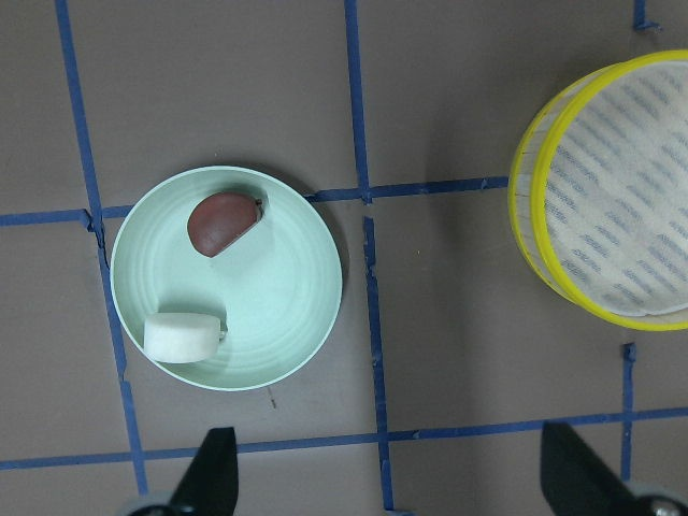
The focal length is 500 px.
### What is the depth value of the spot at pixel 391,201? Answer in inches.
17.8 inches.

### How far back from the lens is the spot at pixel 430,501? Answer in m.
0.506 metres.

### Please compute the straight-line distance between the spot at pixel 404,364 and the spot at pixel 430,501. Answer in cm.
15.0 centimetres.

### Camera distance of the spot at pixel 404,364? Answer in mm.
480 millimetres.

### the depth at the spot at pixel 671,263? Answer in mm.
433 millimetres.

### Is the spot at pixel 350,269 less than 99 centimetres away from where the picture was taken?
Yes.

